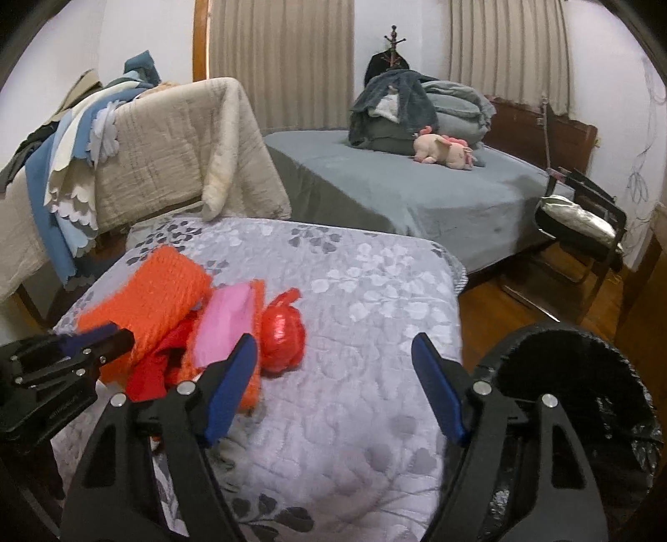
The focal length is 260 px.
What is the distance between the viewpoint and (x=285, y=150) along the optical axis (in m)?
1.318

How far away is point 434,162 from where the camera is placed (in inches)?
42.43

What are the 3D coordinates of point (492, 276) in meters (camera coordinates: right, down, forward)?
(0.805, 0.015, 1.126)

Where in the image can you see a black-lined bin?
(584, 400)

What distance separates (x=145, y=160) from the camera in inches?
15.47

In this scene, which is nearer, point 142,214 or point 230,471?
point 230,471

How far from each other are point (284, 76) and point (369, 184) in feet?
6.670

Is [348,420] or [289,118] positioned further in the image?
[289,118]

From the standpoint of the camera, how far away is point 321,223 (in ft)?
3.279

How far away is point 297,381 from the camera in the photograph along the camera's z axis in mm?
214

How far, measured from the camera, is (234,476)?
116 mm

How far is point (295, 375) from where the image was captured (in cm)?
21.9

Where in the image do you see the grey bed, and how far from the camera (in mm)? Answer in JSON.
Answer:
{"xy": [396, 187], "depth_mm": 709}

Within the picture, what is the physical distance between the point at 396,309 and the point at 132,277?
0.951ft

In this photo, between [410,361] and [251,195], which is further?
[251,195]

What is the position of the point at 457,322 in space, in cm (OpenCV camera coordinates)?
(14.4, 5.7, 27.2)

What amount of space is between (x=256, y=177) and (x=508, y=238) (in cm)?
102.8

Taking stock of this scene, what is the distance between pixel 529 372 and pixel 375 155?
3.662 feet

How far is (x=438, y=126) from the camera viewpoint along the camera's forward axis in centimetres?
111.1
